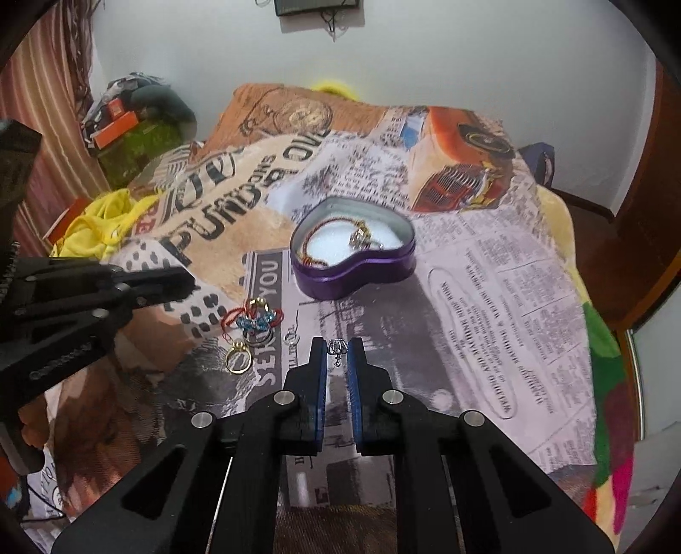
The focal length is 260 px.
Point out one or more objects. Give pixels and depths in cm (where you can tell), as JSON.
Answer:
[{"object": "gold ring", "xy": [238, 360]}, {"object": "small silver earring", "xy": [337, 348], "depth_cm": 16.1}, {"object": "cord", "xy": [232, 318]}, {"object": "yellow cloth", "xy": [98, 226]}, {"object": "purple heart-shaped tin", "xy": [353, 256], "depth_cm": 18.6}, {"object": "silver ring", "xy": [290, 340]}]

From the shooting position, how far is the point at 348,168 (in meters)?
0.303

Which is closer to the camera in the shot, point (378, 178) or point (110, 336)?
point (110, 336)

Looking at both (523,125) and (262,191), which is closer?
(262,191)

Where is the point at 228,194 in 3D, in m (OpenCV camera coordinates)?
(-0.129, -0.108, 0.296)

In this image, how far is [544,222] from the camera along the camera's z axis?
0.898 ft

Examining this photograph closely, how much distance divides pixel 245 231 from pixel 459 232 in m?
0.211

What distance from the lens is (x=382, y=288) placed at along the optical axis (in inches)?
8.02

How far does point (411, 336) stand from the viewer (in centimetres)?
16.7

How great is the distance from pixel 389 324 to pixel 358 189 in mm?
172

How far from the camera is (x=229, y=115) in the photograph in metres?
0.543

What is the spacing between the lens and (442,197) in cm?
28.4

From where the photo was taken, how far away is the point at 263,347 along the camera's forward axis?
0.175 metres

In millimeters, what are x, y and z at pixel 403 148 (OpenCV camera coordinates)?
(141, -262, 458)

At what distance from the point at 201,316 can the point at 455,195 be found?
0.304m

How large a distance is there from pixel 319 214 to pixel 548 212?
1.232 ft

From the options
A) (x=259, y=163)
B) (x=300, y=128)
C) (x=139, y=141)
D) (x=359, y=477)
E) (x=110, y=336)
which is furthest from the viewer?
(x=139, y=141)

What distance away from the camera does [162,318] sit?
163 mm
